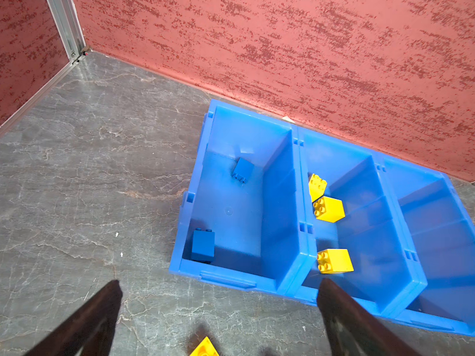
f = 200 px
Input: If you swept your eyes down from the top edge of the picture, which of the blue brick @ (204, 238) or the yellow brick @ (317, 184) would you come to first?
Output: the yellow brick
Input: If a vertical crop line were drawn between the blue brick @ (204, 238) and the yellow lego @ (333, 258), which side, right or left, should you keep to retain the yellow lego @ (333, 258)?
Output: right
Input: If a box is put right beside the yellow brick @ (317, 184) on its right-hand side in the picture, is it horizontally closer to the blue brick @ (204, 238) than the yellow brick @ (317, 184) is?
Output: no
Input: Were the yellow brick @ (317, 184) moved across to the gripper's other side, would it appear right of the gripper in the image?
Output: no
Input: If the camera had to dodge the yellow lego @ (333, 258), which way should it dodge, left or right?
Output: left
